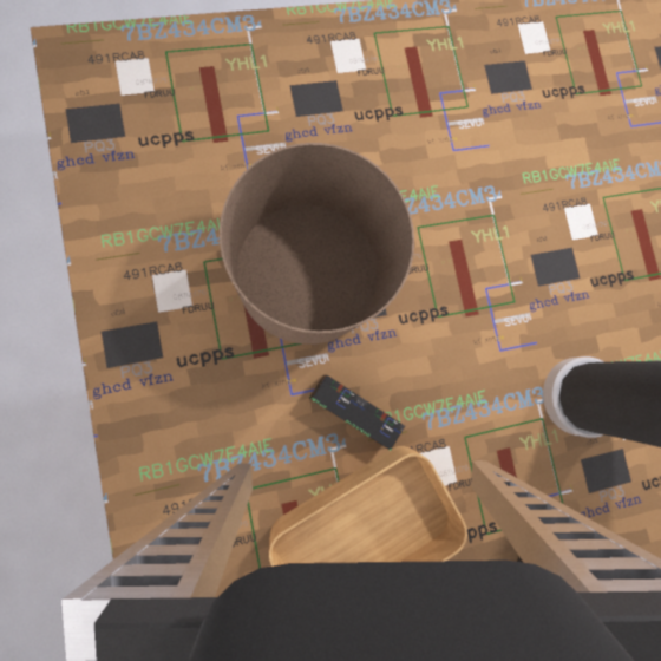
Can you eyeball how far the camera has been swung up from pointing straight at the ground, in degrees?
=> 9 deg
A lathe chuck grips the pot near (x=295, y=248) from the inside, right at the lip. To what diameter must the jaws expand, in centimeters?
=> 15.4 centimetres
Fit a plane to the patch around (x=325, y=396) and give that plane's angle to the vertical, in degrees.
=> 90 deg
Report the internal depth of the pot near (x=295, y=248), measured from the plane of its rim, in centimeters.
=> 12.3 centimetres
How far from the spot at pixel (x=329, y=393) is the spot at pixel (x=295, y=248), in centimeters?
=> 16.3 centimetres
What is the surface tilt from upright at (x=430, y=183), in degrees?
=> 90 deg
